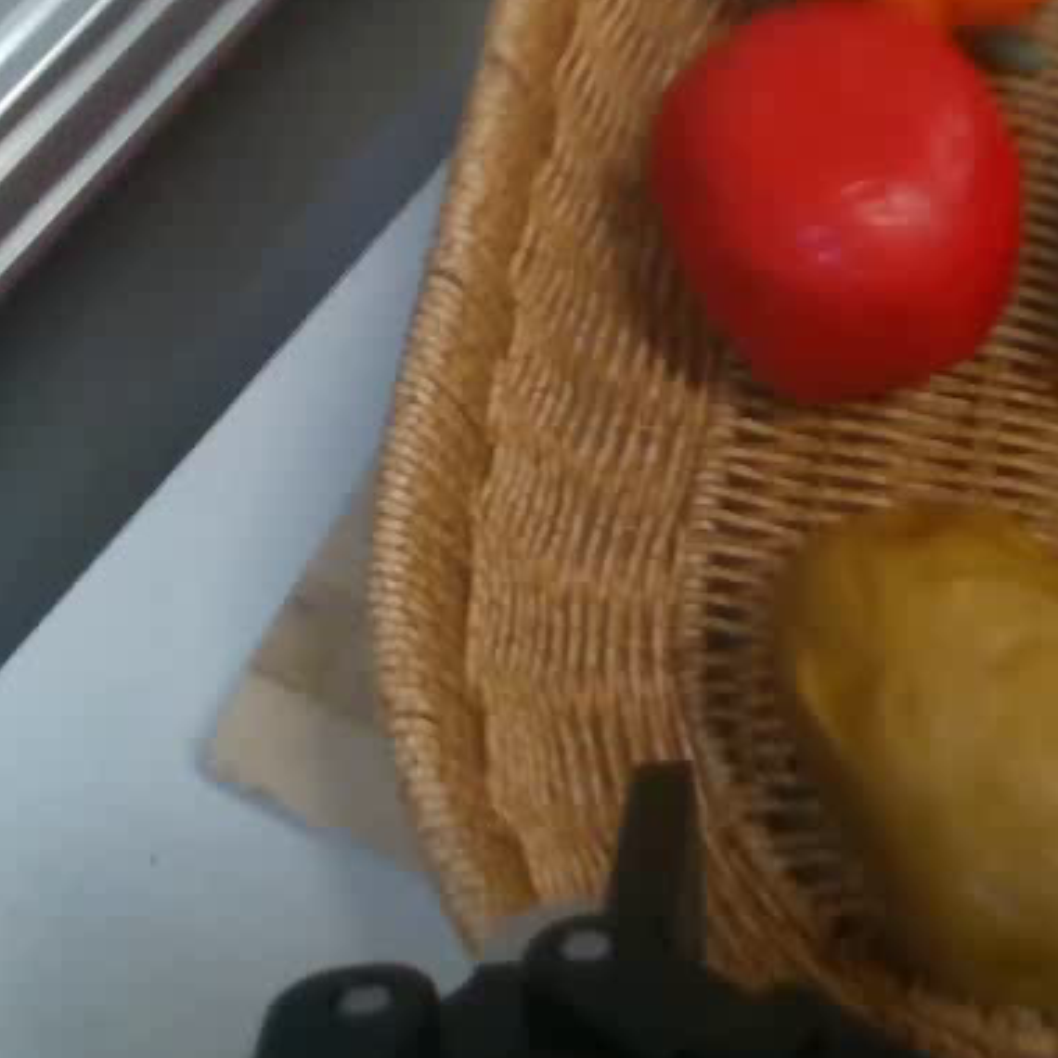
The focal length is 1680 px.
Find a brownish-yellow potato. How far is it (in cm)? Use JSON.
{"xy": [975, 750], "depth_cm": 27.9}
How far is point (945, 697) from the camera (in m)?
0.282
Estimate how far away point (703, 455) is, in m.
0.357
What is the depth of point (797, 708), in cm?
29.6
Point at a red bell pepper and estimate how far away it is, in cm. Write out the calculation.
Pixel: (836, 193)
Edge pixels: (766, 13), (917, 381)
Apparent span = sqrt((917 - 766)^2 + (381 - 13)^2) = 398 px
Actual span: about 7.8 cm
Depth = focal length * actual span / apparent span = 1680 * 7.8 / 398 = 32.9 cm
